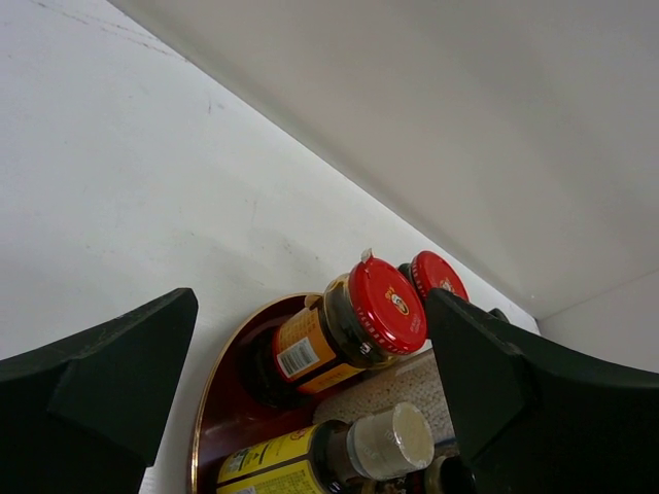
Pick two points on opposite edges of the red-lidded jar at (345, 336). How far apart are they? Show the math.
True span ≈ 14.1 cm
Opposite edges: (262, 402), (411, 285)
Span in pixels = √((411 - 262)² + (402 - 285)²) = 189 px
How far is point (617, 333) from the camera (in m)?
0.811
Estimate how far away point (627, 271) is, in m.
0.807
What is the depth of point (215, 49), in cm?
52.7
